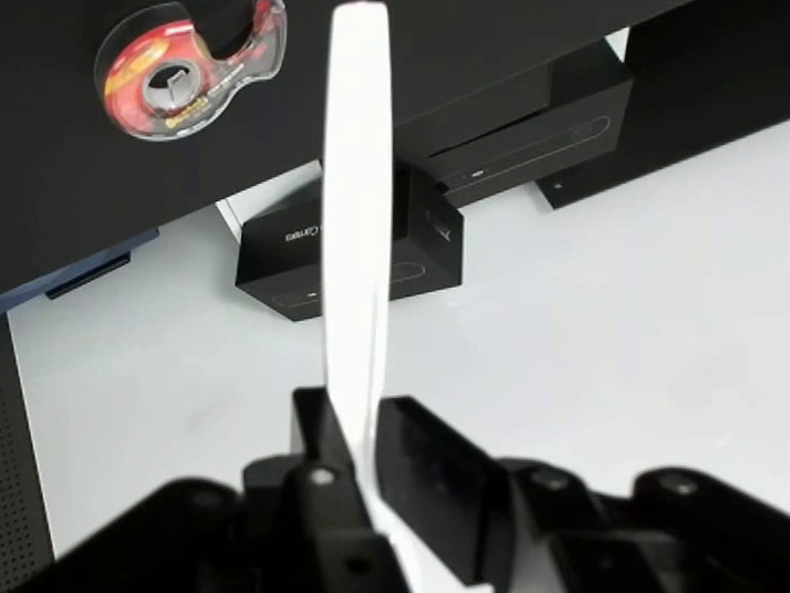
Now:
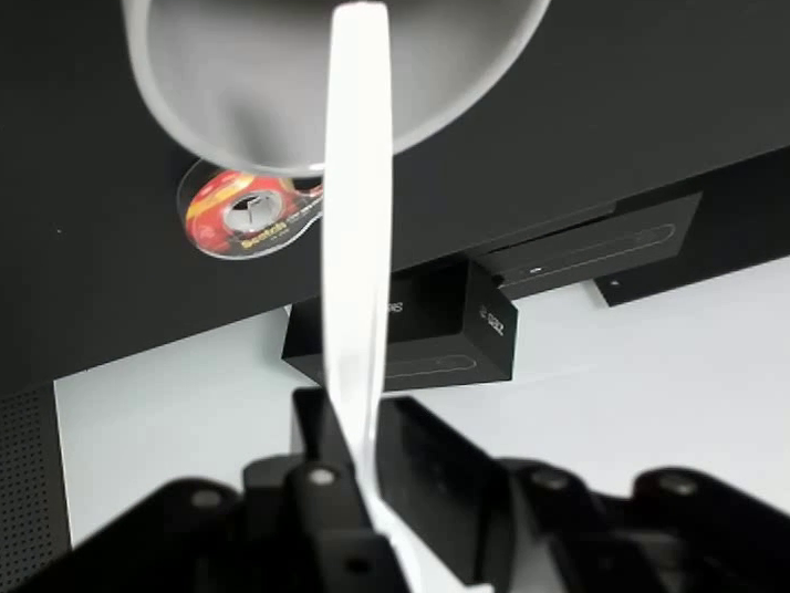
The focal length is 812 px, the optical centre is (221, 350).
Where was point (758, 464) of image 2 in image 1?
[705, 347]
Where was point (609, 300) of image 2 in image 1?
[552, 201]
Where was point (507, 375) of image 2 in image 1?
[456, 280]
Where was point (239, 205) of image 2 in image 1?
[158, 79]
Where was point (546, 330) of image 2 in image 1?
[492, 238]
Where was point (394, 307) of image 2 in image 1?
hidden
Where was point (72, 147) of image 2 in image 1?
out of view
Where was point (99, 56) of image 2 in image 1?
out of view
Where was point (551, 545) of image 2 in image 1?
on the gripper
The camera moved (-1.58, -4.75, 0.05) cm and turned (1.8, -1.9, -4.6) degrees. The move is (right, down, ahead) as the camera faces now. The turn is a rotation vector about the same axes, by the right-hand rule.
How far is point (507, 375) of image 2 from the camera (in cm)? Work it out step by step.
Match in image 1: (456, 280)
Lens distortion: small
Without the rotation = (456, 280) rotated by (-1.8, 1.9, 4.6) degrees = (489, 325)
Parallax in y = 325 - 375 = -50 px
Pixels from centre = 325 - 350 = -25 px
Depth = (focal length × move down - pixels from centre × move ahead) / parallax = (812 × (-4.75) - (-25) × 0.05) / (-50) = (-3857 - (-1.25)) / (-50) = -3855.75 / (-50) = 77.1 cm
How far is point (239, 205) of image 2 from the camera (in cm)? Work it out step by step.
Match in image 1: (158, 79)
Lens distortion: small
Without the rotation = (158, 79) rotated by (-1.8, 1.9, 4.6) degrees = (206, 104)
Parallax in y = 104 - 205 = -101 px
Pixels from centre = 104 - 350 = -246 px
Depth = (focal length × move down - pixels from centre × move ahead) / parallax = (812 × (-4.75) - (-246) × 0.05) / (-101) = (-3857 - (-12.3)) / (-101) = -3844.7 / (-101) = 38.1 cm
